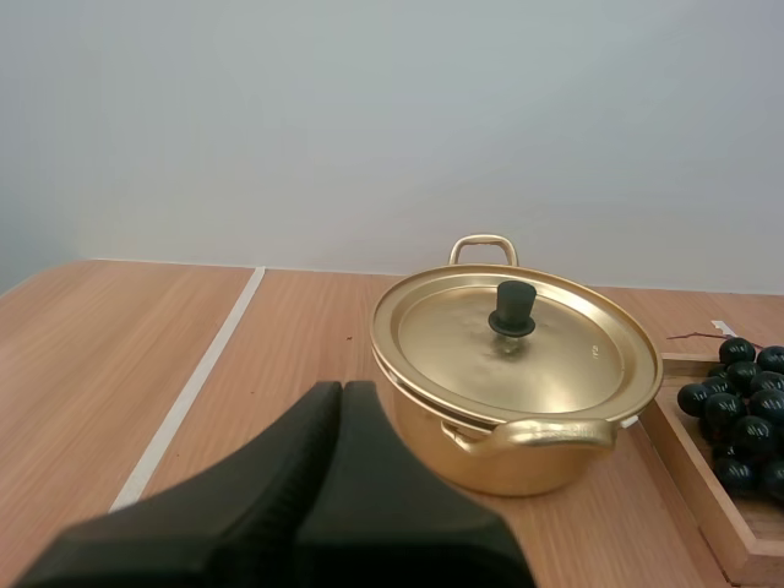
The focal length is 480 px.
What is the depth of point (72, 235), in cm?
49.7
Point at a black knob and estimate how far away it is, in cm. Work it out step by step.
Pixel: (512, 306)
Edges: (510, 336), (513, 281)
Span in pixels = sqrt((513 - 510)^2 + (336 - 281)^2) = 55 px
Actual span: about 3.3 cm
Depth = focal length * actual span / span in pixels = 480 * 3.3 / 55 = 28.8 cm
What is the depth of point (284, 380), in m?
0.35
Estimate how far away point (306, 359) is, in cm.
37.6
